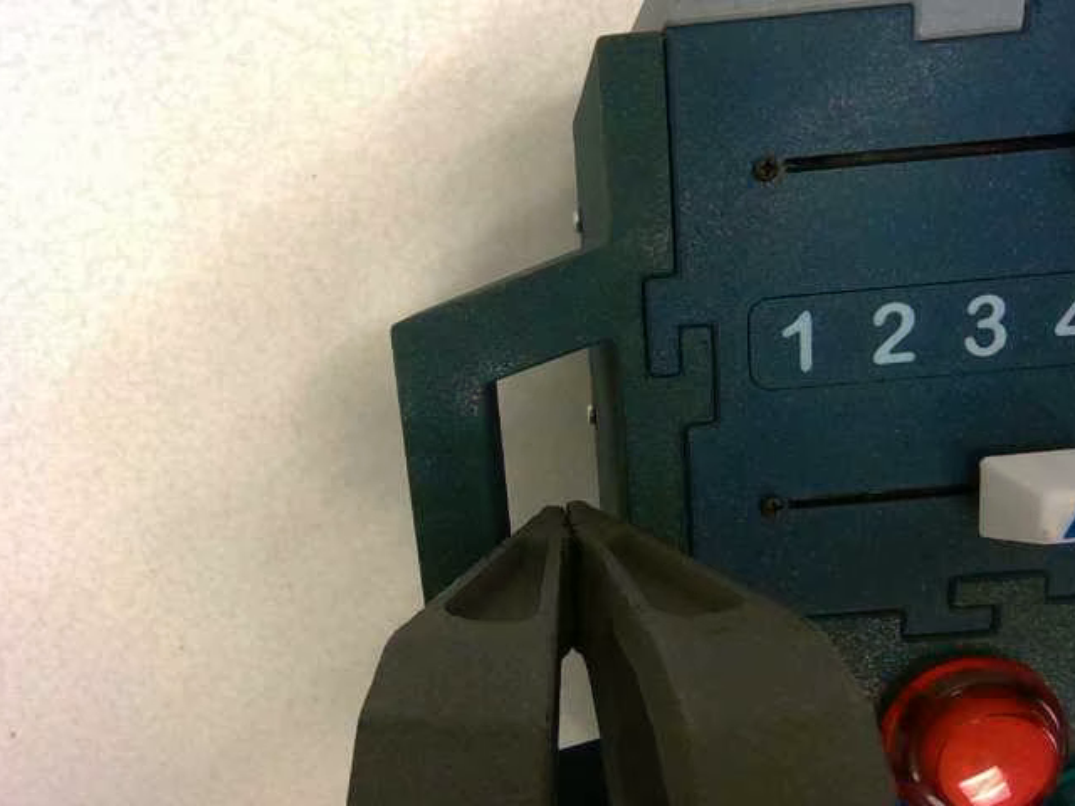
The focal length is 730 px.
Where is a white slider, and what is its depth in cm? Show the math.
Position in the image: (1060, 496)
Opposite edges: (1052, 450), (1059, 543)
Size in the image = sqrt((1059 - 1052)**2 + (543 - 450)**2) = 93 px
Actual size ~ 1.5 cm
Depth = focal length * actual size / size in the image = 730 * 1.5 / 93 = 11.8 cm
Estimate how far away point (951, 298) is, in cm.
11.5
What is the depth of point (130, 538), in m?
0.213
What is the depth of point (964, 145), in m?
0.110
